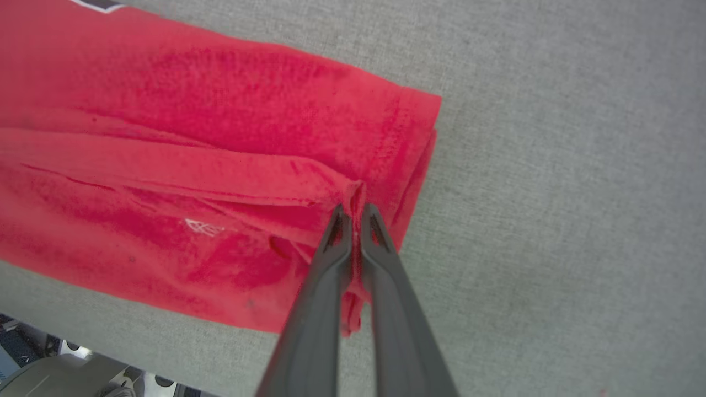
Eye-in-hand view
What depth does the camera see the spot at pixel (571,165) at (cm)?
13.3 cm
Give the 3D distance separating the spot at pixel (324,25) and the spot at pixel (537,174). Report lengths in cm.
12.6 cm
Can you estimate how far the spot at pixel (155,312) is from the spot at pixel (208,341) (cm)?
3.3 cm
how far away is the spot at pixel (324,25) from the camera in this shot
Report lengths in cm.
12.6 cm
